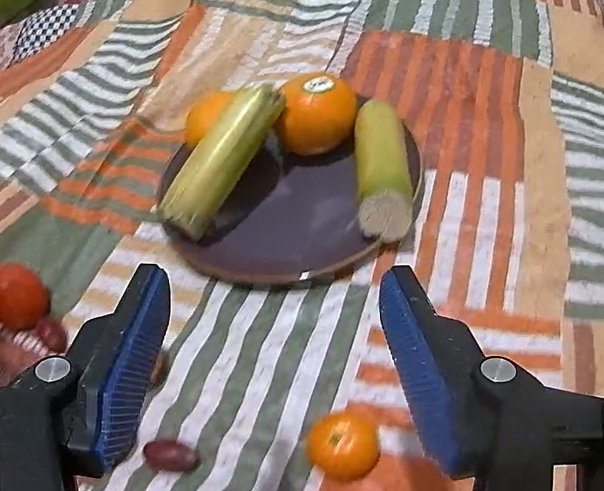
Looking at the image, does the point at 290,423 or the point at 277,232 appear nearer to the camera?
the point at 290,423

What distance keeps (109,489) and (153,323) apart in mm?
172

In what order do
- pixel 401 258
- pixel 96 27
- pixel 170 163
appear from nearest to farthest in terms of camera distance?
1. pixel 401 258
2. pixel 170 163
3. pixel 96 27

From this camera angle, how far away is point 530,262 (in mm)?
275

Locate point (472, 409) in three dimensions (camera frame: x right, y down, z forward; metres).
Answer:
(0.029, 0.029, 0.075)

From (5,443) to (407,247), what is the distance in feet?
0.859

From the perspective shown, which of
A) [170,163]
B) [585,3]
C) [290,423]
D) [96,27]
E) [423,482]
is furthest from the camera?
[96,27]

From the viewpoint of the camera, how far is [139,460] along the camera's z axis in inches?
8.96

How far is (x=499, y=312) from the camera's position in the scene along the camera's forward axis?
0.879 ft

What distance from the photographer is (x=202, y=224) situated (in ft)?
0.987

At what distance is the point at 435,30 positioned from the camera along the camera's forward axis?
1.403ft

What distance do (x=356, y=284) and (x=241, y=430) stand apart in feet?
0.354

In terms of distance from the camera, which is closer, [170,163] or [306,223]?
[306,223]

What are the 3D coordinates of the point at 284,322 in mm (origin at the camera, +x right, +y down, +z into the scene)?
(-10, 45, 276)

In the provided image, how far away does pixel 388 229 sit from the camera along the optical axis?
0.903ft

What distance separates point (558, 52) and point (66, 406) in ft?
1.646

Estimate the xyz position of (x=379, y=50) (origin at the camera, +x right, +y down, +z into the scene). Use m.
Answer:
(0.076, -0.184, 0.427)

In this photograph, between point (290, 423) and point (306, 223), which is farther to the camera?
point (306, 223)

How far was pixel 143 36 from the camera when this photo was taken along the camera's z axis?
0.516 metres

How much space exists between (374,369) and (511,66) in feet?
1.061

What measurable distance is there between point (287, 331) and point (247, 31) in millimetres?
353

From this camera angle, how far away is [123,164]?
1.247ft

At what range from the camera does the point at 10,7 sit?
4.007 ft
